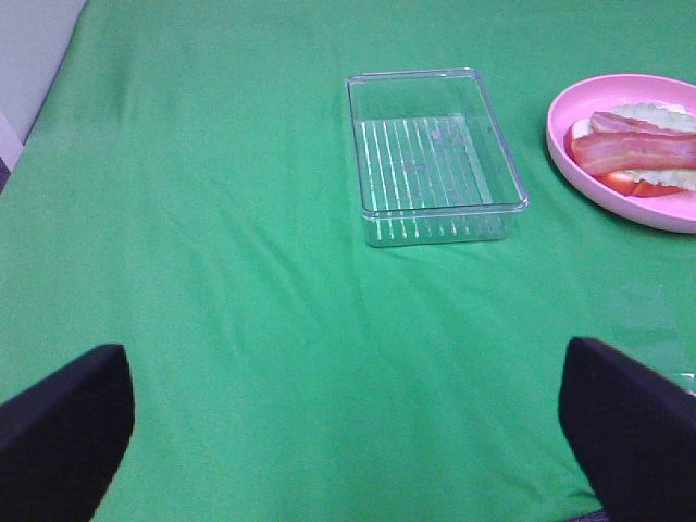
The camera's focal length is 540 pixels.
Looking at the image, how far left or right of the fingertips is the tray at x=435, y=223? Tell me briefly. -> Roughly 8.2 centimeters to the right for the tray at x=435, y=223.
Is the plate at x=561, y=153 within a radius of 34 centimeters around the gripper fingertips? Write 1 for yes and 0 for no. -> 0
How far away from the viewer does the tray at x=435, y=223 sit? Tell me briefly. -> 45.9 centimeters or so.
